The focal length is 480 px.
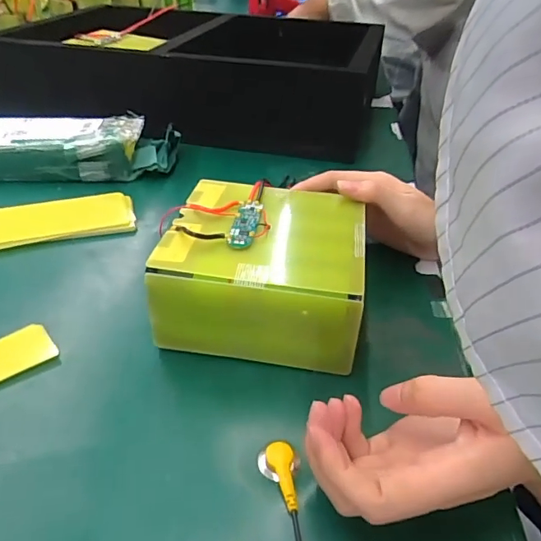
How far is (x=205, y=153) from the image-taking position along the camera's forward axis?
66.9 centimetres

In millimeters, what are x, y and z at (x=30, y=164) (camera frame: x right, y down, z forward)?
(-281, -125, 556)

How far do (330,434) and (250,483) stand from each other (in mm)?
66

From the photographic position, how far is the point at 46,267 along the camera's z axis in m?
0.433

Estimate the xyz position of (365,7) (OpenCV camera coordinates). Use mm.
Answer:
(170, -470, 861)

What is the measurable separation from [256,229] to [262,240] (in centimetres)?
1.5

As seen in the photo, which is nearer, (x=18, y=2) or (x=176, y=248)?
(x=176, y=248)

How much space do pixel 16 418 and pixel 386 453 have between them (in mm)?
225

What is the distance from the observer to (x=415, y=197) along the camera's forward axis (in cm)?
39.9

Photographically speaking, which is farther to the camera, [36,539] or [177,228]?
[177,228]

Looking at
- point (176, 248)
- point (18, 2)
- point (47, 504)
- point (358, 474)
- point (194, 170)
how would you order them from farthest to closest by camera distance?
point (18, 2) → point (194, 170) → point (176, 248) → point (47, 504) → point (358, 474)

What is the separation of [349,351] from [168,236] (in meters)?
0.150

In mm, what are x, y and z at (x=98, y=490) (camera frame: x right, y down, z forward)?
(-95, 121, 262)

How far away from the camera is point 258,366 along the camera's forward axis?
34.1cm

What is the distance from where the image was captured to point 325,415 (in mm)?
245

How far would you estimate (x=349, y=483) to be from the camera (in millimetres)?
219

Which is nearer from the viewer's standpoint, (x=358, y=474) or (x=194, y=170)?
(x=358, y=474)

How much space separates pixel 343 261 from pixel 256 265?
60mm

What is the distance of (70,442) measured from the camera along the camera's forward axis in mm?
284

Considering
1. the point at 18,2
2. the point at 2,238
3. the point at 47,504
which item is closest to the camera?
the point at 47,504

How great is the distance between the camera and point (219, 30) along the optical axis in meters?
0.795

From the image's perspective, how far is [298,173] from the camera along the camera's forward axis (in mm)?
599

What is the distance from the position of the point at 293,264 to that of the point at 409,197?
0.141m
